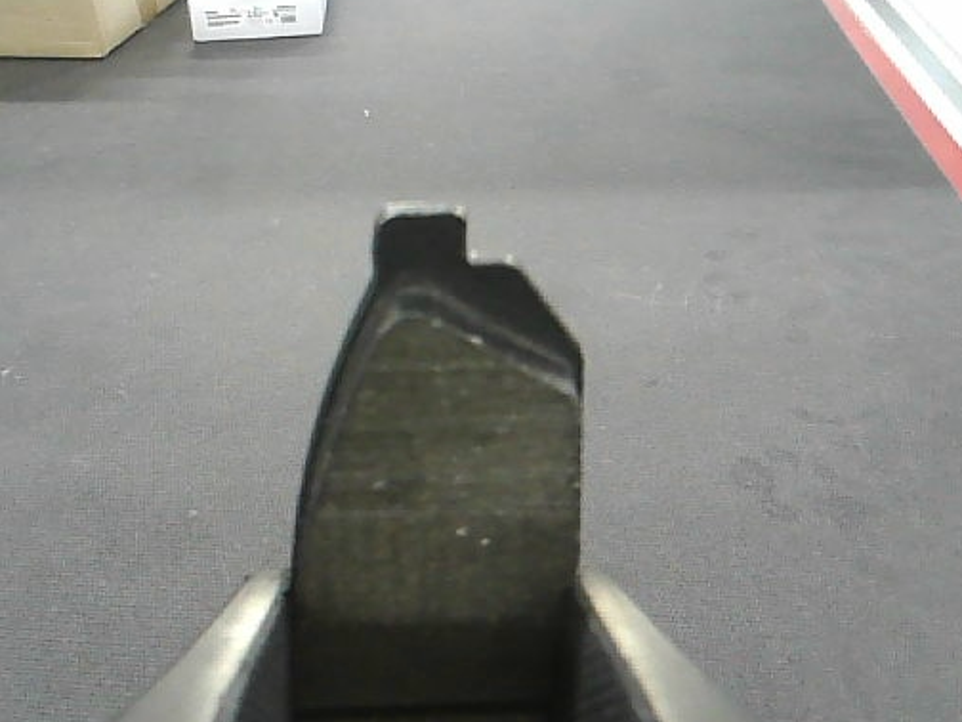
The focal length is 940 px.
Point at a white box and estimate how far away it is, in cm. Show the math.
Position in the image: (228, 4)
Edge pixels: (189, 8), (325, 8)
Span in the image = 325 − 189 = 136 px
Real span ≈ 13.9 cm
Depth = focal length × real span ÷ span in the image = 940 × 13.9 ÷ 136 = 96.1 cm
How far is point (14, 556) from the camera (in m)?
0.43
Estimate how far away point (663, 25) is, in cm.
96.0
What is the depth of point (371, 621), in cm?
10.0
